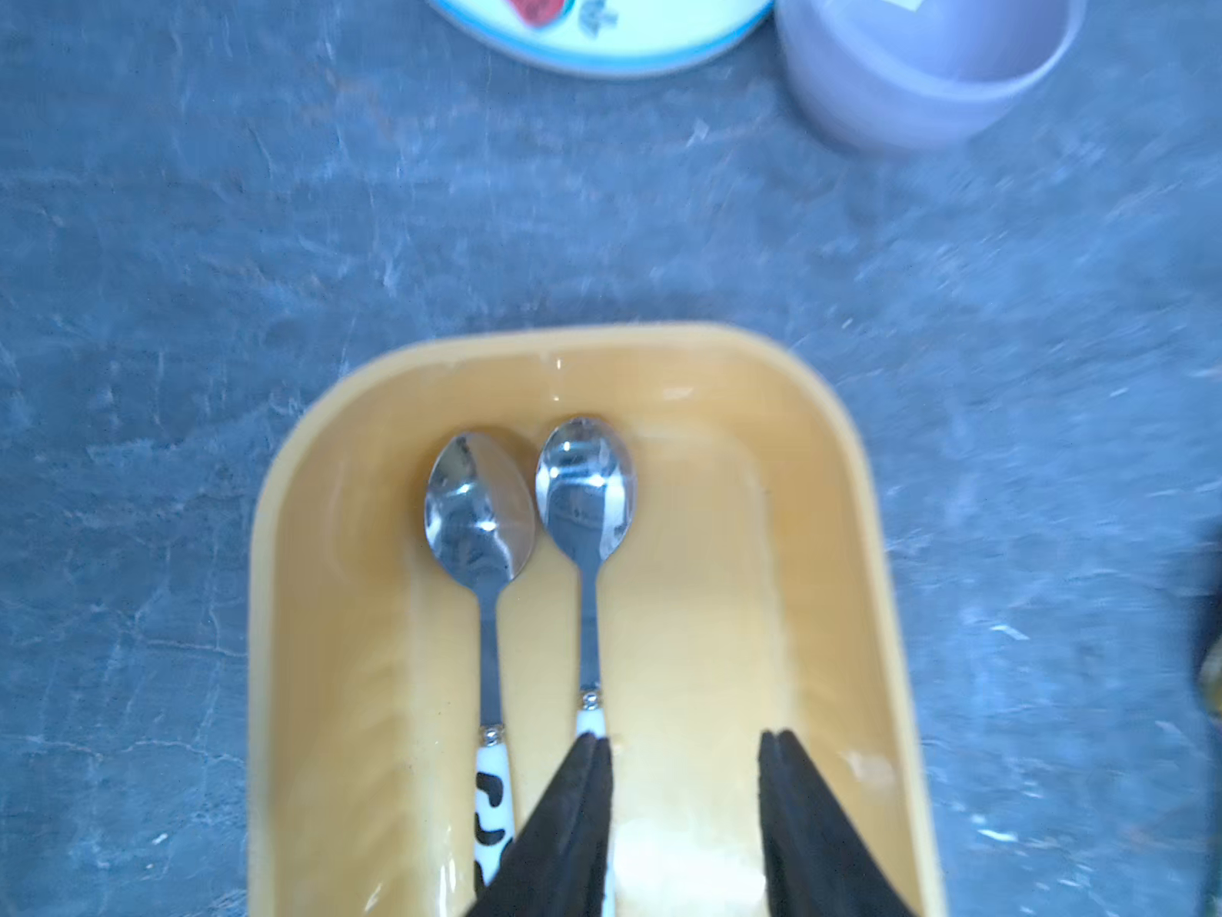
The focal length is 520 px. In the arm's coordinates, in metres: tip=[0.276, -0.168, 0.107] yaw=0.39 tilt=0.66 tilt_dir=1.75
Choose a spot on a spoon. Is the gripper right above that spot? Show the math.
Spoon: pixel (480, 511)
Spot straight below the gripper: (641, 653)
Gap right in the image ≈ -0.057 m
Gap up in the image ≈ 0.050 m
Image right, in the arm's axes = (cos(yaw), sin(yaw)) = (cos(0.39), sin(0.39)) = (0.925, 0.380)
Image up, in the arm's axes = (-sin(yaw), cos(yaw)) = (-0.380, 0.925)
Move = gap right × image right + gap up × image up = -0.057 × (0.925, 0.380) + 0.050 × (-0.380, 0.925) = (-0.072, 0.025) m
Target = tip + move = (0.276, -0.168) + (-0.072, 0.025) = (0.204, -0.143) m
Length of the move = √((-0.072)² + 0.025²) = 0.076 m
Lined up (within 0.02 m)? 0.076 ≥ 0.02, so no
